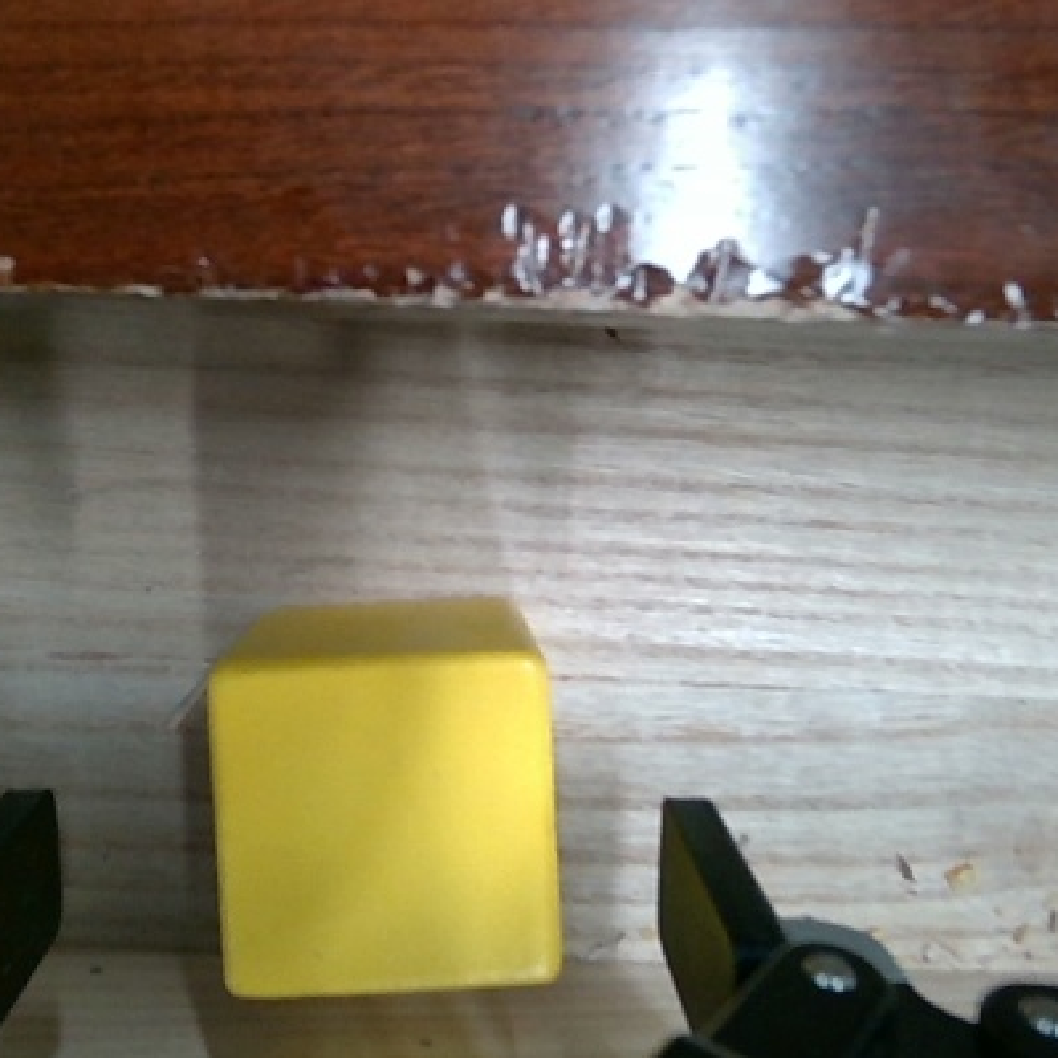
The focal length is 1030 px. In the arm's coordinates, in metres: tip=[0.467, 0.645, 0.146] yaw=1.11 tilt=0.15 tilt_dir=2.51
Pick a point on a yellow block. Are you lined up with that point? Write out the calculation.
Yellow block: at (380, 796)
Where the gripper would land: (368, 823)
Error right in the picture ≈ 0.003 m
Error up in the picture ≈ 0.010 m
Picture right, in the arm's axes = (cos(yaw), sin(yaw)) = (cos(1.11), sin(1.11)) = (0.445, 0.896)
Picture up, in the arm's axes = (-sin(yaw), cos(yaw)) = (-0.896, 0.445)
Move = error right × picture right + error up × picture up = 0.003 × (0.445, 0.896) + 0.010 × (-0.896, 0.445) = (-0.008, 0.007) m
New position = tip + move = (0.467, 0.645) + (-0.008, 0.007) = (0.459, 0.652) m
Distance to move = √((-0.008)² + 0.007²) = 0.011 m
Lined up (within 0.02 m)? 0.011 < 0.02, so yes
